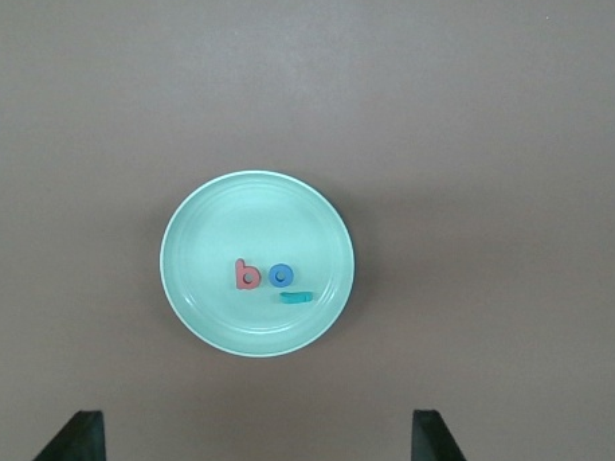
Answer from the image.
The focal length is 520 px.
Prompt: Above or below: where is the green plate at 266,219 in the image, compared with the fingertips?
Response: above

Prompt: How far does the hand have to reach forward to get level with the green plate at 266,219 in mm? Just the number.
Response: 382

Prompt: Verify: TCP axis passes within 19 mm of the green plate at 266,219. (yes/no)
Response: no

